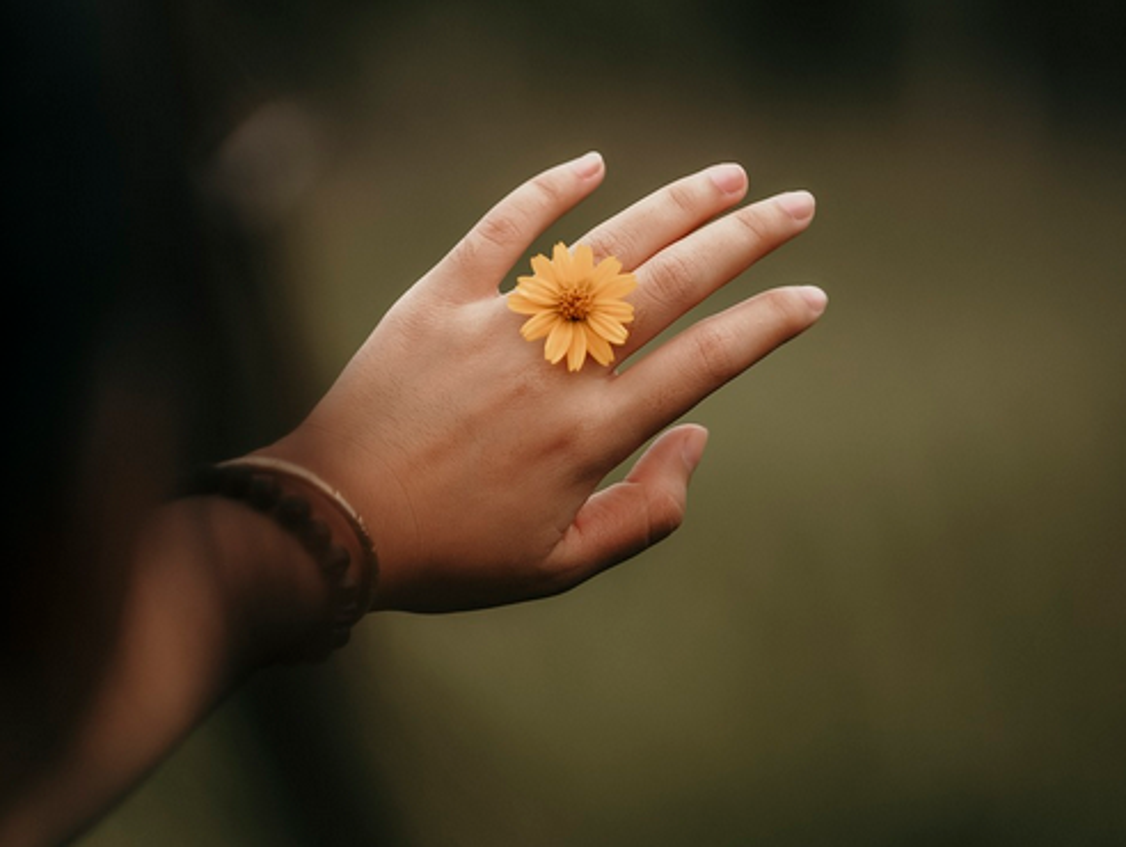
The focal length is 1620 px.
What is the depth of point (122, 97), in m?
0.38
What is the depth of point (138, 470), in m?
0.39
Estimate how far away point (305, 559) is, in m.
0.49
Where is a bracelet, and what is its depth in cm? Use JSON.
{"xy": [310, 532], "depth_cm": 49.4}
